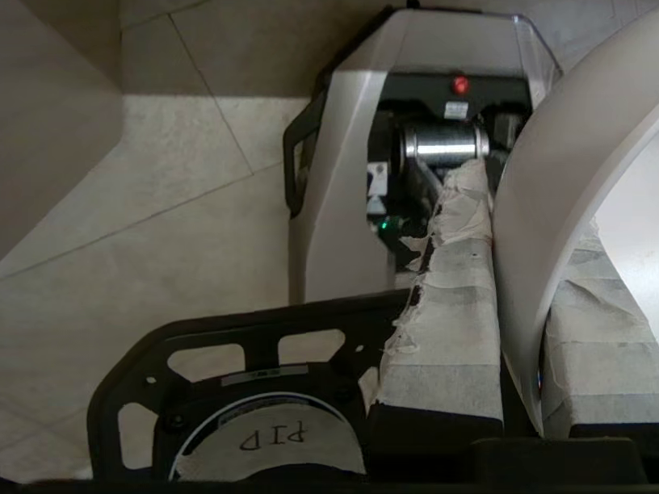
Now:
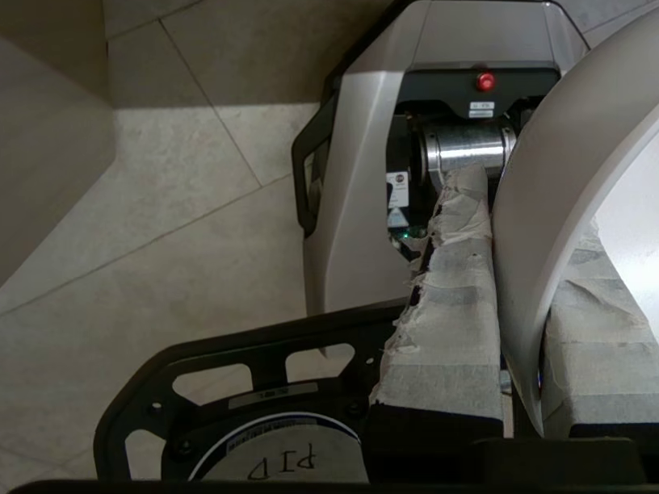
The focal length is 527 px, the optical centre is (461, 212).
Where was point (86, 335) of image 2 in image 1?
[81, 302]
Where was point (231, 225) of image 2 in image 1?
[223, 207]
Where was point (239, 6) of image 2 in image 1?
[242, 6]
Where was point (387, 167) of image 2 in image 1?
[368, 158]
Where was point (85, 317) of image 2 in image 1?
[81, 285]
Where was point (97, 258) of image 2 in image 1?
[97, 230]
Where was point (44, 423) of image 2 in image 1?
[36, 385]
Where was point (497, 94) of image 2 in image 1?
[470, 98]
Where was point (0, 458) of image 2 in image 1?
out of view
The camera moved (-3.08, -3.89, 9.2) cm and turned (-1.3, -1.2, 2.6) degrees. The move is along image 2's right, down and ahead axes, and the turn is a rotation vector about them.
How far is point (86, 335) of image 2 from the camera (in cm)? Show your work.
Same point in image 1: (81, 302)
Lens distortion: small
Without the rotation = (81, 302) rotated by (1.3, 1.2, -2.6) degrees = (103, 305)
Parallax in y = 305 - 335 = -30 px
Pixels from centre = 305 - 212 = 93 px
Depth = (focal length * move down - pixels from centre * move ahead) / parallax = (527 * (-3.89) - 93 * 9.2) / (-30) = (-2050.03 - 855.6) / (-30) = -2905.63 / (-30) = 96.9 cm
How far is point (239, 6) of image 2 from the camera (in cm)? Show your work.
Same point in image 1: (242, 6)
Lens distortion: small
Without the rotation = (242, 6) rotated by (1.3, 1.2, -2.6) degrees = (244, 4)
Parallax in x = 244 - 239 = 5 px, too small to triangulate
Depth by eye ~ 88.0 cm
